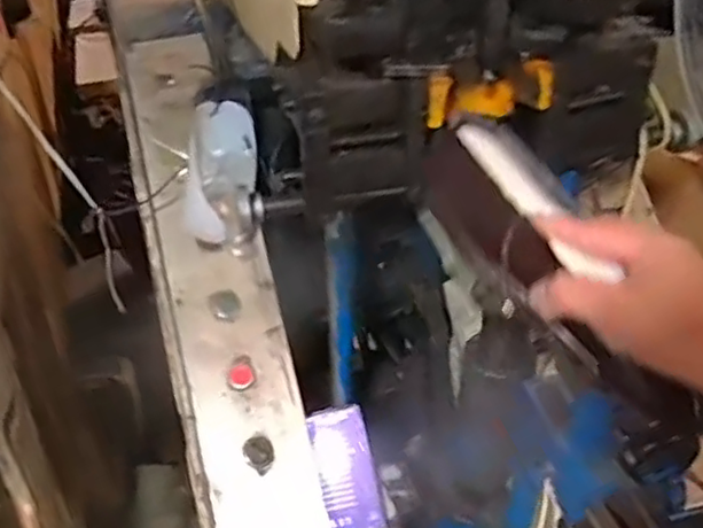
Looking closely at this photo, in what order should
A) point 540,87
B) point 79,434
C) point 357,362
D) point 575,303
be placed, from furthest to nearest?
point 357,362
point 79,434
point 540,87
point 575,303

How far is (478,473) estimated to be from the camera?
93.1cm

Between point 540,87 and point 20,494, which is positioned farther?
point 540,87

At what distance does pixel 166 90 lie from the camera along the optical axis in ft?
3.292

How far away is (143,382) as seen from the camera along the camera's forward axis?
1.675 meters

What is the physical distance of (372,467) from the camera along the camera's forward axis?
945 mm

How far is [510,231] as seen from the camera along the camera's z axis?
19.92 inches

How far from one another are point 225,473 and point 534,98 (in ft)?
1.705

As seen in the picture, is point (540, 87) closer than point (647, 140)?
Yes

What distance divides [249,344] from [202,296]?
0.273 feet

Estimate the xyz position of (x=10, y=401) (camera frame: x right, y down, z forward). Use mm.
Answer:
(-287, 116, 621)

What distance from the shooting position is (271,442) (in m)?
0.878

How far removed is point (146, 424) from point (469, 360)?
1020 millimetres

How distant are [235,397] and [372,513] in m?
0.220

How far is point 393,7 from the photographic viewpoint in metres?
0.720

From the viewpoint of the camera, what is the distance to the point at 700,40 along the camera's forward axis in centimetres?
210.7

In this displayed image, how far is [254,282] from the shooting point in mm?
934

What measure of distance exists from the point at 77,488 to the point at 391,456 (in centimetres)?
58.4

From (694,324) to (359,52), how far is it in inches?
15.78

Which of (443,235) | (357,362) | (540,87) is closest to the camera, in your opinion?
(443,235)

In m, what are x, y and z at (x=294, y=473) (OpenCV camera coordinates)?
(-0.067, 0.241, 0.873)

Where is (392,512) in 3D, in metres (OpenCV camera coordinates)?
(0.051, 0.310, 0.954)

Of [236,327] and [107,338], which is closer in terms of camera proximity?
[236,327]
